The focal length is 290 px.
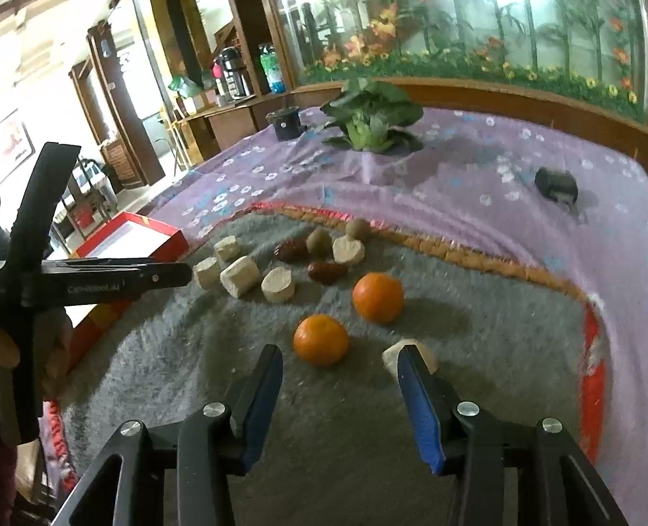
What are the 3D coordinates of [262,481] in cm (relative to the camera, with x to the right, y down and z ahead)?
(-3.6, 12.3, 13.0)

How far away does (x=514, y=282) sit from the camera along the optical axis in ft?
0.615

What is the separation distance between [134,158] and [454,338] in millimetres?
4111

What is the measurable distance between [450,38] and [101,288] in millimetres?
1419

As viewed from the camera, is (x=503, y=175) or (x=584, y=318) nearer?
(x=584, y=318)

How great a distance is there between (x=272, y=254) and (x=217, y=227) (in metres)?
0.110

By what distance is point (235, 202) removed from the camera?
0.404 metres

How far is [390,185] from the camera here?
327 millimetres

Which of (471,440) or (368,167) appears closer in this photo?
(471,440)

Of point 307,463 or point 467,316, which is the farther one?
point 467,316

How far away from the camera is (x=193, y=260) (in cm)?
30.7

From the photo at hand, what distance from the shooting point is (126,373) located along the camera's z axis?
0.670 feet

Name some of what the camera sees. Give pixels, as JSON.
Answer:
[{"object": "beige chunk", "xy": [391, 358]}]

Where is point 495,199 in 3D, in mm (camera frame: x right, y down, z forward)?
(191, -74, 284)

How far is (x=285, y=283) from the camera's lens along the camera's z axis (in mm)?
230

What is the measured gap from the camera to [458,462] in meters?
0.056

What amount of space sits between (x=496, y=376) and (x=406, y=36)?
1413mm

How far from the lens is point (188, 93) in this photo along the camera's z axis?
1656 mm
